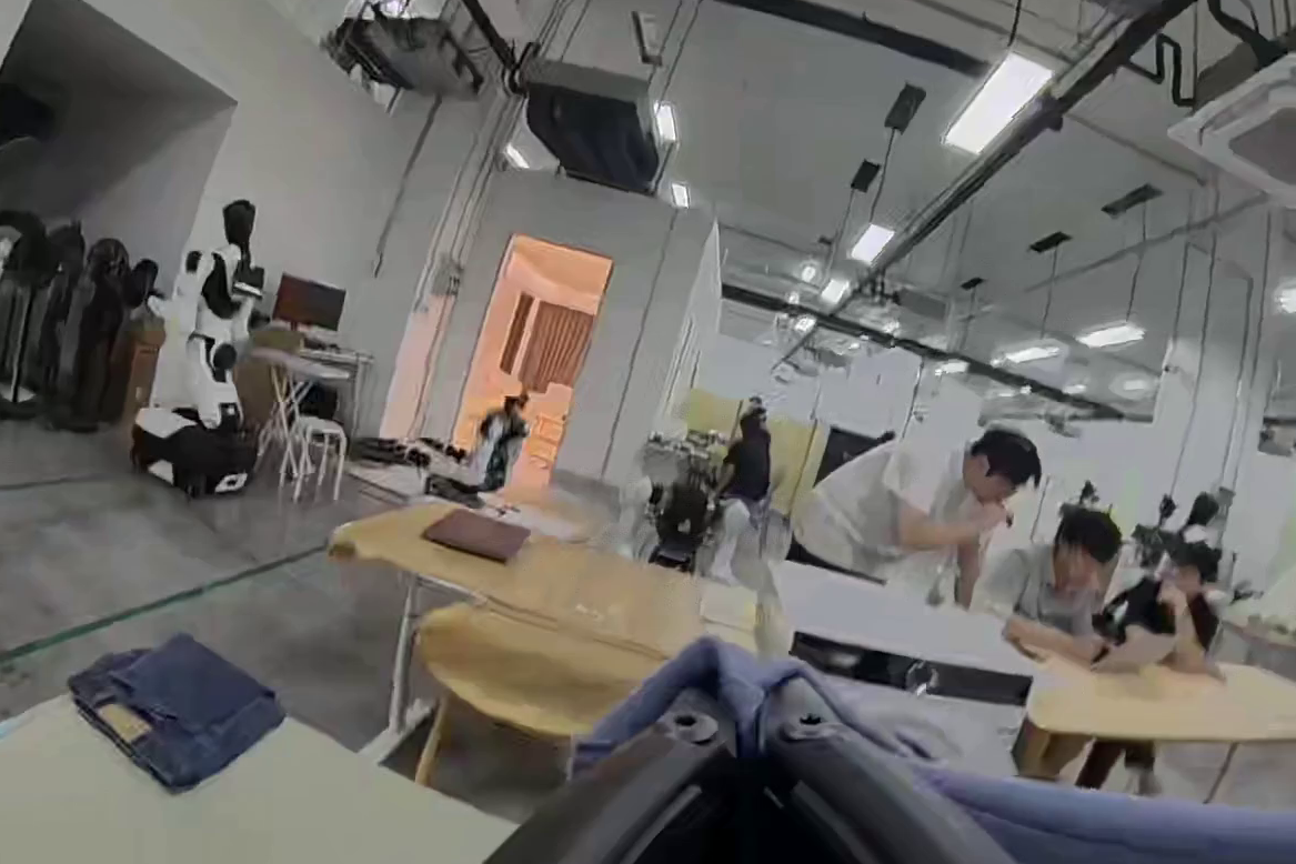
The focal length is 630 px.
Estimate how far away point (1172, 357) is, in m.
6.046
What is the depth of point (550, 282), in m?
6.349
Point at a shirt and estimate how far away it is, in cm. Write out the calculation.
Pixel: (850, 511)
Endpoints: (794, 532), (967, 489)
Span in pixels = √((967 - 794)² + (532 - 489)²) = 178 px
Physical span ≈ 63.6 cm
Distance = focal length × physical span / span in pixels = 630 × 63.6 / 178 = 225.1 cm
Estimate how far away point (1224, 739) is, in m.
1.206
